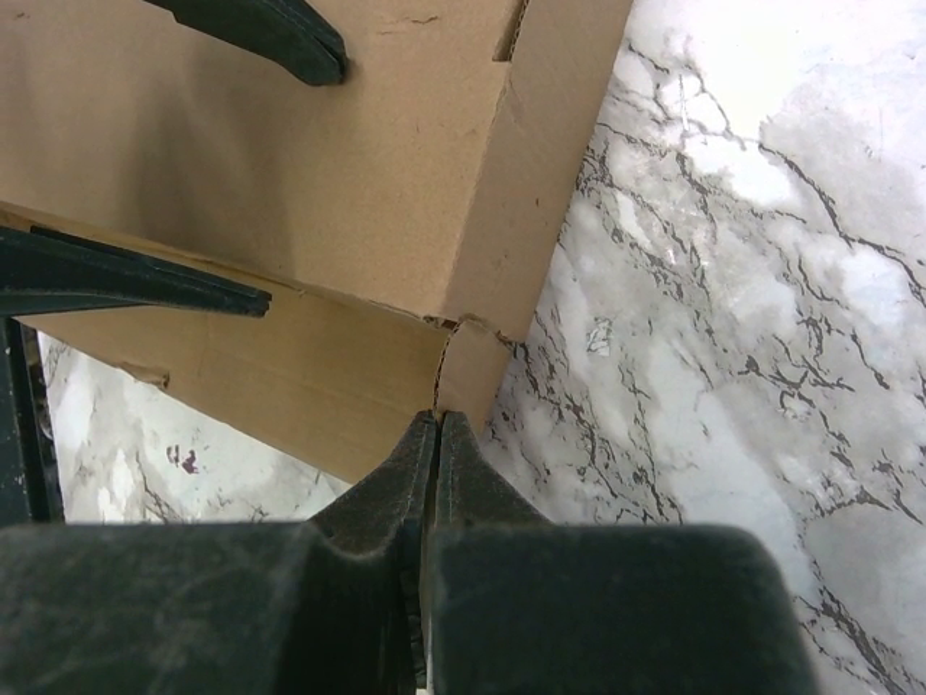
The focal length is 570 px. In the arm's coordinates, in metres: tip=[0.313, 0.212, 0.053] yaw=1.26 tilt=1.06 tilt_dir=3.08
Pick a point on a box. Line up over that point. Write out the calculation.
Box: pixel (394, 201)
Going straight down, the gripper lands at: (501, 426)
Offset right in the image ≈ -0.003 m
Offset up in the image ≈ 0.054 m
Image right, in the arm's axes = (cos(yaw), sin(yaw)) = (cos(1.26), sin(1.26)) = (0.306, 0.952)
Image up, in the arm's axes = (-sin(yaw), cos(yaw)) = (-0.952, 0.306)
Move = offset right · image right + offset up · image up = -0.003 · (0.306, 0.952) + 0.054 · (-0.952, 0.306) = (-0.052, 0.014) m
Target = tip + move = (0.313, 0.212) + (-0.052, 0.014) = (0.261, 0.226) m
Distance to move = √((-0.052)² + 0.014²) = 0.054 m
Lined up to begin with (within 0.02 m)? 0.054 ≥ 0.02, so no
